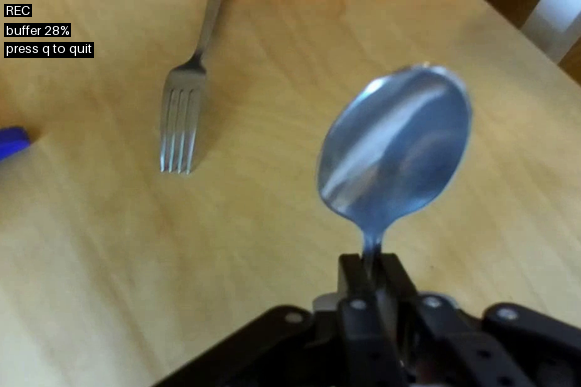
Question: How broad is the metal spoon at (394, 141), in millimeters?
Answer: 54 millimetres

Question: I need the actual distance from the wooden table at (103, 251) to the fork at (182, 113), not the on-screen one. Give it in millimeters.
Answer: 105 millimetres

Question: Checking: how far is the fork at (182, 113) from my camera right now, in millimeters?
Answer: 310 millimetres

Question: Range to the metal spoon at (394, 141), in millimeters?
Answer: 139 millimetres

